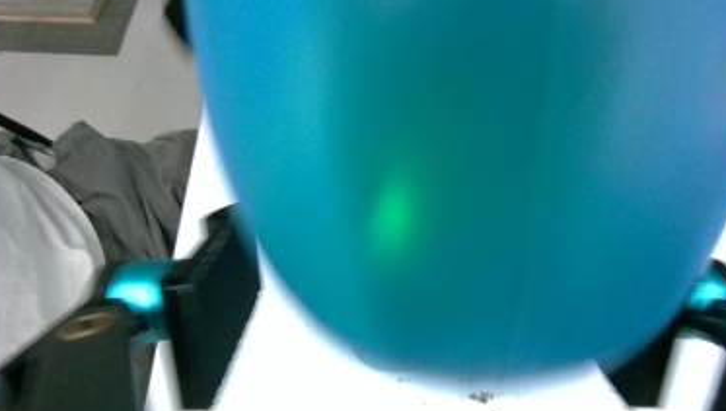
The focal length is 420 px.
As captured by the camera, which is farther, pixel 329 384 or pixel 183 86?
pixel 183 86

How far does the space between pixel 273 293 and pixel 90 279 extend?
0.163 metres

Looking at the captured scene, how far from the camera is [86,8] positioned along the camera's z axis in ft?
4.336

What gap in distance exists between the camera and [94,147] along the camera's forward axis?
15.57 inches

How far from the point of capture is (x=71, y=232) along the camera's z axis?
14.07 inches

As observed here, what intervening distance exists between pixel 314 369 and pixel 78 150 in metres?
0.298

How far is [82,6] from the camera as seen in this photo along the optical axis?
1.325 metres

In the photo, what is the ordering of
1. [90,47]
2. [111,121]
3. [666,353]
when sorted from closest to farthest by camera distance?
[666,353] → [111,121] → [90,47]

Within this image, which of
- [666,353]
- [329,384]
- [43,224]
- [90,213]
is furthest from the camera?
[90,213]

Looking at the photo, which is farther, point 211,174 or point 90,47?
point 90,47

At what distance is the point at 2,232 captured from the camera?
0.297 m

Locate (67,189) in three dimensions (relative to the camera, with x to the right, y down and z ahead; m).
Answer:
(-0.272, -0.014, 0.379)

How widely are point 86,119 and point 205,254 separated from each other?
4.504 ft

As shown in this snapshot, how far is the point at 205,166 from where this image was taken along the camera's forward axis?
37.0 centimetres

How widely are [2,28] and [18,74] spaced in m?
0.222

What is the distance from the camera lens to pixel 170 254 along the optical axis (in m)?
0.398

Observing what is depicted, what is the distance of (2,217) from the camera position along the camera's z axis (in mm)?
302

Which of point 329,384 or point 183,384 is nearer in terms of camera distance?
point 183,384

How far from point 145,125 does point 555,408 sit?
1.217 m

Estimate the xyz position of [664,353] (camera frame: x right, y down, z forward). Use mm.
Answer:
(50, 25, 71)

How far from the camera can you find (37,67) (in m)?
1.273

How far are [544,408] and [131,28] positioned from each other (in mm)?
1518

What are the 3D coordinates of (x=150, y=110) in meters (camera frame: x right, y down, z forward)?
(-0.611, -0.275, 1.197)
